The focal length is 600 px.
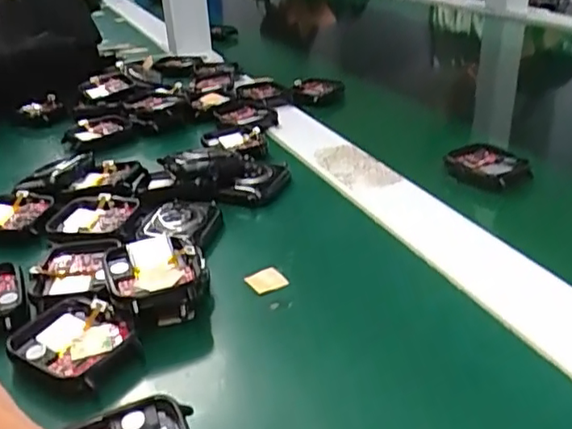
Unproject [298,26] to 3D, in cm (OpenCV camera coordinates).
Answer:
(4.7, -68.0, 215.7)

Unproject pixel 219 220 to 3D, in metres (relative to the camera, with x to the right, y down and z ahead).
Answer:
(-0.035, 0.003, 0.316)

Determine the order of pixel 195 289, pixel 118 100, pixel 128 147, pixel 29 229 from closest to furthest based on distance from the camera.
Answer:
pixel 195 289, pixel 29 229, pixel 128 147, pixel 118 100

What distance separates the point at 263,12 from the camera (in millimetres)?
2085

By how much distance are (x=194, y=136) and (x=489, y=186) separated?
7.79 inches

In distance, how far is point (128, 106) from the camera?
0.45 metres

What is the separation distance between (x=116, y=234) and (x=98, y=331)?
72 mm

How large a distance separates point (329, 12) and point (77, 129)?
6.098ft

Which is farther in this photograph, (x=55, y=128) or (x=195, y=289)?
(x=55, y=128)

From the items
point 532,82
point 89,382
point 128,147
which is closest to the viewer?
point 89,382

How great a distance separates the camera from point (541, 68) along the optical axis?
1343 millimetres

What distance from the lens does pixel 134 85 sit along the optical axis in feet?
1.65

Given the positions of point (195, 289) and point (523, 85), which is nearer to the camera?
point (195, 289)

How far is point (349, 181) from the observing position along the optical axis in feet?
1.16

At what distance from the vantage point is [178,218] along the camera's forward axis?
306mm

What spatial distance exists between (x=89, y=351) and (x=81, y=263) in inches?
2.58

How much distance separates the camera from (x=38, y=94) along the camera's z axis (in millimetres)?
506

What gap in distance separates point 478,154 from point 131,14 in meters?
0.85

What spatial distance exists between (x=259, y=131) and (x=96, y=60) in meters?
0.25

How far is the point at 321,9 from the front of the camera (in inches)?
83.12

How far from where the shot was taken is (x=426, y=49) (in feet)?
7.21

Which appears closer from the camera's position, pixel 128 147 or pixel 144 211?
pixel 144 211

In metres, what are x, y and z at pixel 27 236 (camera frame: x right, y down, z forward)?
(-0.135, 0.012, 0.311)
